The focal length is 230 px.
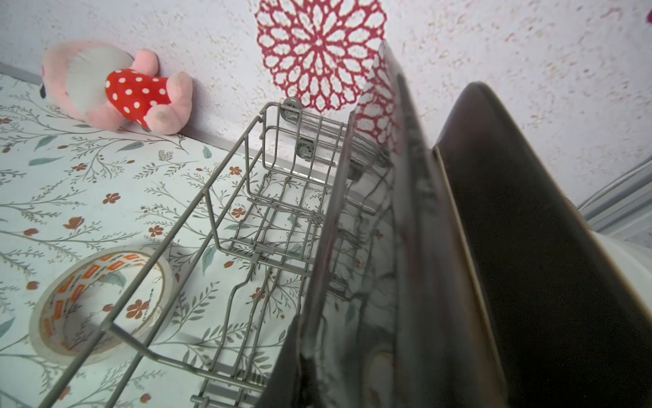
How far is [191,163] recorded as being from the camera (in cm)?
33.7

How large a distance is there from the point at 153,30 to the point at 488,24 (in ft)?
1.434

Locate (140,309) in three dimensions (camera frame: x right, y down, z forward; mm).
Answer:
(-169, 96, 210)

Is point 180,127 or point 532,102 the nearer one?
point 532,102

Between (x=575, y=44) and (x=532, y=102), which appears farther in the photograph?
(x=532, y=102)

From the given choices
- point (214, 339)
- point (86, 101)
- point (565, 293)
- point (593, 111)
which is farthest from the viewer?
point (86, 101)

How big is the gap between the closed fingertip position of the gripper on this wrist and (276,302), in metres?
0.159

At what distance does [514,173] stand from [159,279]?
11.47 inches

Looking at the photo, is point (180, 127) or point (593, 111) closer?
point (593, 111)

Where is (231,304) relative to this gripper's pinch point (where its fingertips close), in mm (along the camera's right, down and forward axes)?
(-91, 48, 133)

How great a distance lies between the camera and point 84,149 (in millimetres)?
314

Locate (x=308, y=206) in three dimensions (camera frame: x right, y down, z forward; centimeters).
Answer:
(-2.2, 1.0, 32.8)

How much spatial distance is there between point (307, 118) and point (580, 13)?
1.028 feet

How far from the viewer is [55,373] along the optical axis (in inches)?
6.84

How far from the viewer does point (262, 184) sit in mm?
336

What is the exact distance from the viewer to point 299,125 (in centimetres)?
35.2

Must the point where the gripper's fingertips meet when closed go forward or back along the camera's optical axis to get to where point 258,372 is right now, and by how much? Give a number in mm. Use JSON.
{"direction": "forward", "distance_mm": 103}

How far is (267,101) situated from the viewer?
36.4cm

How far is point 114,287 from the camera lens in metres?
0.217

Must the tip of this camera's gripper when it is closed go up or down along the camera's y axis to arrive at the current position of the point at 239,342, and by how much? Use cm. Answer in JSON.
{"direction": "down", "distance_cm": 7.3}

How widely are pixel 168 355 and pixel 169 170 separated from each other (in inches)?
8.74

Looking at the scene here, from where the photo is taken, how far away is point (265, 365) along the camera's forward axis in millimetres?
202

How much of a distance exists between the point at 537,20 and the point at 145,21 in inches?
19.20

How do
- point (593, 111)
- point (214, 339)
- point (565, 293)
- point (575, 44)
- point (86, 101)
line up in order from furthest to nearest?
point (86, 101) > point (593, 111) > point (575, 44) > point (214, 339) > point (565, 293)

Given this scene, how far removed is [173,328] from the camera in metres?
0.205

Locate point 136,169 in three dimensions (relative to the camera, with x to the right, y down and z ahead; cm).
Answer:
(-25.5, -3.7, 31.0)

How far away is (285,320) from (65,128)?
41.0cm
